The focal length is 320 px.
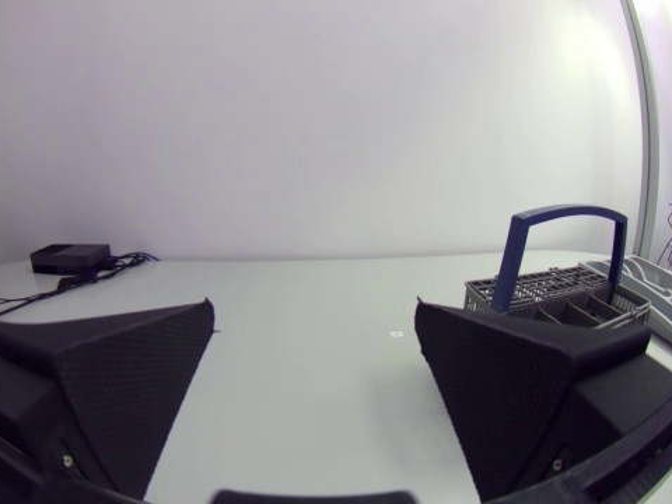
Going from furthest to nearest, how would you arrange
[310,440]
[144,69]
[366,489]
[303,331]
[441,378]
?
[144,69]
[303,331]
[310,440]
[366,489]
[441,378]

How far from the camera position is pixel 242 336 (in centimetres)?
44.5

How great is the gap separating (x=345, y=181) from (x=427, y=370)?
0.526m

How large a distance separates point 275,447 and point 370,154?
2.228ft

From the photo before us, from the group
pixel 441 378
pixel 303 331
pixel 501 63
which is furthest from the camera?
pixel 501 63

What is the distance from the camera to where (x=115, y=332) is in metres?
0.053

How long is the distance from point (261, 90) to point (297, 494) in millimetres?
779

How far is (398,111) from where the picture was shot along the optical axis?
73.9 centimetres

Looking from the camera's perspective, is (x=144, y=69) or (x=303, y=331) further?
(x=144, y=69)

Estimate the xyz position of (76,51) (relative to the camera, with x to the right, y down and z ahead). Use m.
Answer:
(-0.765, -0.586, 0.555)

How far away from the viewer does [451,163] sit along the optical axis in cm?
79.3

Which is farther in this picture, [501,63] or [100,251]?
[501,63]

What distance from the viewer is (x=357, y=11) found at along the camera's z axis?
0.644 meters

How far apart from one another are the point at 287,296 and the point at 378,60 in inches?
23.94

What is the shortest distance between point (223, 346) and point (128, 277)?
39.7 cm

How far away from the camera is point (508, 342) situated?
60mm

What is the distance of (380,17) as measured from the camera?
65.4cm

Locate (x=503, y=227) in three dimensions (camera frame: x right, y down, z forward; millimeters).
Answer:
(507, -65, 864)

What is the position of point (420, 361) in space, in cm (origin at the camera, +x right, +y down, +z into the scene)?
(11.2, 14.5, 39.1)

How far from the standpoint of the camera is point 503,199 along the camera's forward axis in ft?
2.756

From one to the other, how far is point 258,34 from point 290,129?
269 millimetres

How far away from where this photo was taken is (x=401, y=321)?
50.3cm

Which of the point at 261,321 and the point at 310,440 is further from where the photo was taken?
the point at 261,321
